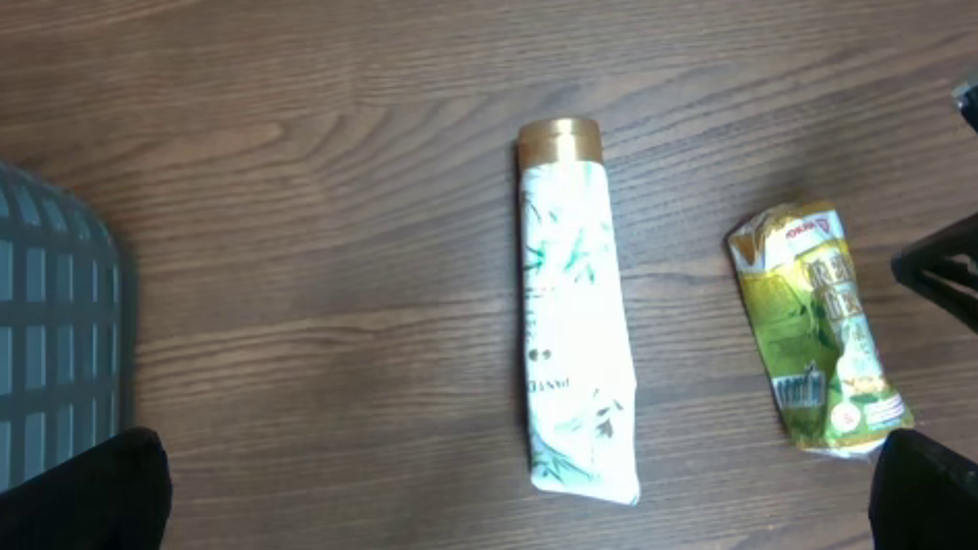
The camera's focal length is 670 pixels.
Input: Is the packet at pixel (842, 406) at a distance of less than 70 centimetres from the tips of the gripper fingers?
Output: Yes
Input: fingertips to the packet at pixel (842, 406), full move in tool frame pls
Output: Right: 17.4 centimetres, down: 16.3 centimetres and forward: 20.1 centimetres
